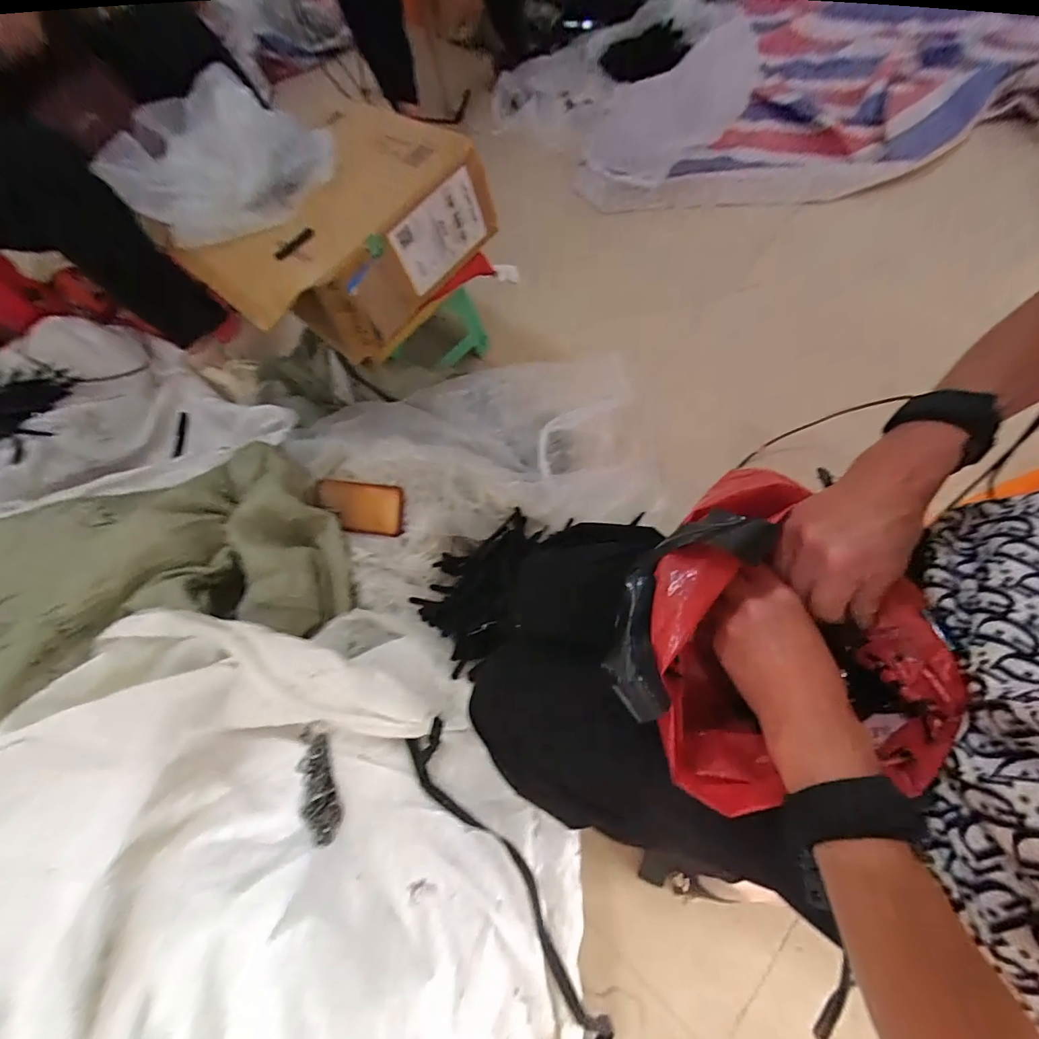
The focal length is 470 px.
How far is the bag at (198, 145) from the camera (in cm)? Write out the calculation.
Endpoints: (172, 243), (298, 120)
Real size ≈ 25.6 cm
Apparent size = sqrt((298 - 172)^2 + (243 - 120)^2) = 176 px
Distance from the camera = focal length * real size / apparent size = 470 * 25.6 / 176 = 68.4 cm
